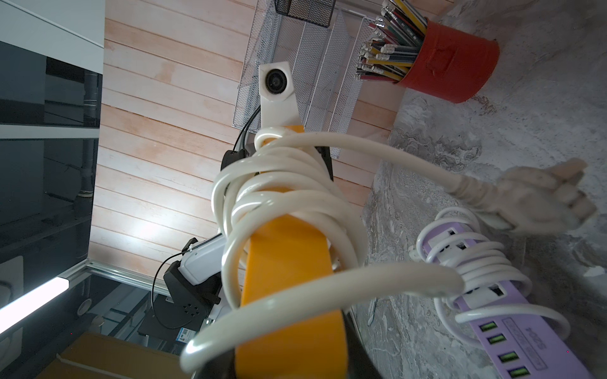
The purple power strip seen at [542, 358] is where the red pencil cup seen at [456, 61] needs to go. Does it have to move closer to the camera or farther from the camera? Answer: closer
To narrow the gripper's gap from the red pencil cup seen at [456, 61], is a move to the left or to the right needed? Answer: right
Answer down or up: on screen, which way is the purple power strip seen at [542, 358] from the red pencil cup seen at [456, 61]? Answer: down
